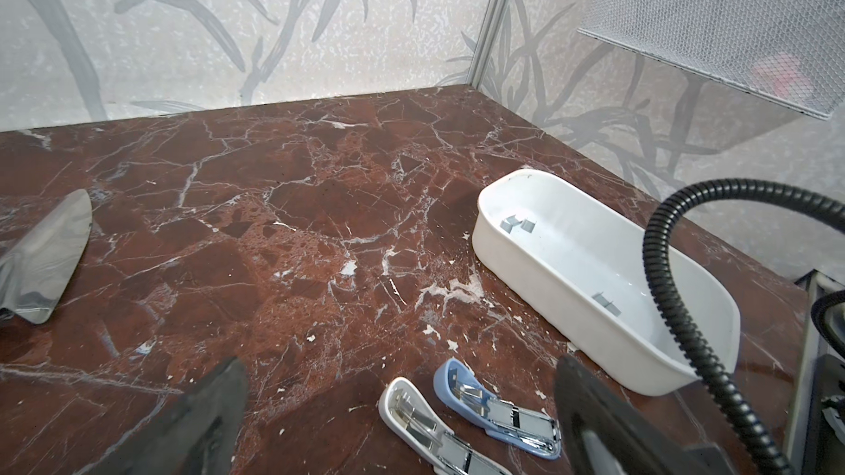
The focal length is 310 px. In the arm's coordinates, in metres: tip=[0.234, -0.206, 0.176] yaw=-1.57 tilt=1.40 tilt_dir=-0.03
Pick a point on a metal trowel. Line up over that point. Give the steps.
Metal trowel: at (40, 267)
Going straight down, the gripper lands: below the picture
Error right in the picture ≈ -0.264 m
Error up in the picture ≈ 0.128 m
Picture right, in the arm's axes = (cos(yaw), sin(yaw)) = (cos(-1.57), sin(-1.57)) = (0.001, -1.000)
Picture up, in the arm's axes = (-sin(yaw), cos(yaw)) = (1.000, 0.001)
Move = error right × picture right + error up × picture up = -0.264 × (0.001, -1.000) + 0.128 × (1.000, 0.001) = (0.128, 0.264) m
New position = tip + move = (0.234, -0.206) + (0.128, 0.264) = (0.362, 0.058) m
Length of the move = √(0.128² + 0.264²) = 0.293 m
Already lined up (within 0.02 m)? 0.293 ≥ 0.02, so no
